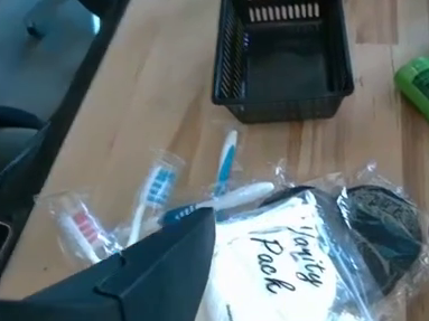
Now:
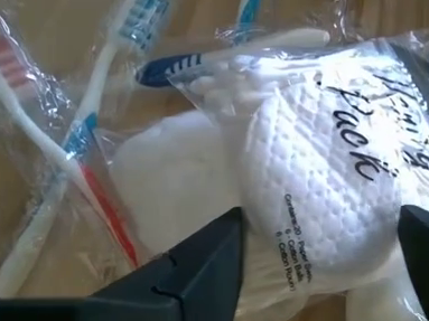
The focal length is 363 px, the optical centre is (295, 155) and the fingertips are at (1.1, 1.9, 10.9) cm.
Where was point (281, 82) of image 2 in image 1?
[229, 240]
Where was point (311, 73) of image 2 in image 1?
[248, 231]
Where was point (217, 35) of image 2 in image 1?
[204, 191]
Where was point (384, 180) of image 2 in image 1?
[284, 293]
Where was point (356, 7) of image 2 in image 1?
[296, 154]
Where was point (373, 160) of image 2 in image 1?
[278, 281]
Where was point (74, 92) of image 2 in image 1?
[122, 236]
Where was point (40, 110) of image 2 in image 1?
[105, 252]
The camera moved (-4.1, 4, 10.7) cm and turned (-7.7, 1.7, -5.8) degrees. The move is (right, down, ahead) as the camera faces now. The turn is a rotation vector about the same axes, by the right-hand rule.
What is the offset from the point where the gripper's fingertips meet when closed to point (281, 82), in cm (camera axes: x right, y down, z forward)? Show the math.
In image 1: (229, 240)
Lens distortion: small
Without the rotation = (229, 240) rotated by (7.7, -1.7, 5.8) degrees = (214, 183)
Shift in y = 183 − 82 = 101 px
Pixels from centre = 183 − 155 = 28 px
Depth = (focal length × move down − pixels from centre × move ahead) ÷ shift = (363 × 4 − 28 × 10.7) ÷ 101 = (1452 − 299.6) ÷ 101 = 1152.4 ÷ 101 = 11.4 cm
Right of the camera = (x − centre x) × depth ÷ focal length = (281 − 295) × 11.4 ÷ 363 = -0.4 cm
Down from the camera = (y − centre y) × depth ÷ focal length = (82 − 155) × 11.4 ÷ 363 = -2.3 cm
Offset = (right, down, depth) − fingertips = (-0.4, -2.3, 11.4) − (1.1, 1.9, 10.9) = (-1.5, -4.2, 0.5) cm
Between the fingers? no
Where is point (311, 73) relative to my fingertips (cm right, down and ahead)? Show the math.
In image 1: (248, 231)
Lens distortion: small
Without the rotation = (248, 231) rotated by (7.7, -1.7, 5.8) degrees = (233, 176)
Shift in y = 176 − 73 = 103 px
Pixels from centre = 176 − 155 = 21 px
Depth = (focal length × move down − pixels from centre × move ahead) ÷ shift = (363 × 4 − 21 × 10.7) ÷ 103 = (1452 − 224.7) ÷ 103 = 1227.3 ÷ 103 = 11.9 cm
Right of the camera = (x − centre x) × depth ÷ focal length = (311 − 295) × 11.9 ÷ 363 = 0.5 cm
Down from the camera = (y − centre y) × depth ÷ focal length = (73 − 155) × 11.9 ÷ 363 = -2.7 cm
Offset = (right, down, depth) − fingertips = (0.5, -2.7, 11.9) − (1.1, 1.9, 10.9) = (-0.6, -4.6, 1.0) cm
Between the fingers? no
